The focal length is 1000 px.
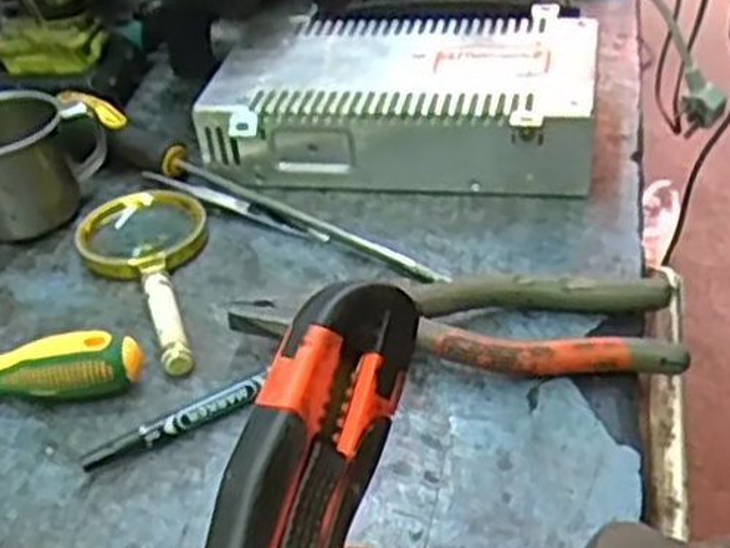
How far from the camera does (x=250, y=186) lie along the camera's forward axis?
562mm

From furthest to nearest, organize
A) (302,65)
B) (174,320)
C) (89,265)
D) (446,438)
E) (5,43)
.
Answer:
(5,43) → (302,65) → (89,265) → (174,320) → (446,438)

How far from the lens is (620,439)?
0.400 metres

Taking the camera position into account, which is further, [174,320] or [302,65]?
[302,65]

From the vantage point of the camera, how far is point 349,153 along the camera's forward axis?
1.797ft

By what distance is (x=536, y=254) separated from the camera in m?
0.500

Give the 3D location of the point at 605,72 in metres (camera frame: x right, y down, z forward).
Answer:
(0.155, -0.130, 0.654)

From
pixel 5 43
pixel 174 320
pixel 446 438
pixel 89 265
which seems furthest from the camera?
pixel 5 43

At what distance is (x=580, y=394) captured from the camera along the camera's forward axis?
0.419 metres

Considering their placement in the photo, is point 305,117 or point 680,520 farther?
point 305,117

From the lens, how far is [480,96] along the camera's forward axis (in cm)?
53.5

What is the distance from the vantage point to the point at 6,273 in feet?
1.722

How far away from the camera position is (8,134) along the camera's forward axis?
0.547m

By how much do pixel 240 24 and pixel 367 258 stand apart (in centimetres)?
23.0

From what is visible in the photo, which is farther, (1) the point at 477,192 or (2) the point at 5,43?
(2) the point at 5,43

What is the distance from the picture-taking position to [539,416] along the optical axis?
1.353ft

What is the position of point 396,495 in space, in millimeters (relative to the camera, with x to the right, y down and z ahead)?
(12, 86, 386)

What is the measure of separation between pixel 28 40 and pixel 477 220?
0.319m

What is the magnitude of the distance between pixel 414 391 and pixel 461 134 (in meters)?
0.154

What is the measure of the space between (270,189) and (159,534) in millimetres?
242

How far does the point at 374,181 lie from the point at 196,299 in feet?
0.411

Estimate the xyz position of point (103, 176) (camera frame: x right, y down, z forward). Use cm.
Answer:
(-15.6, -5.8, 59.1)

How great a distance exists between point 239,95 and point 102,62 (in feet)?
0.506
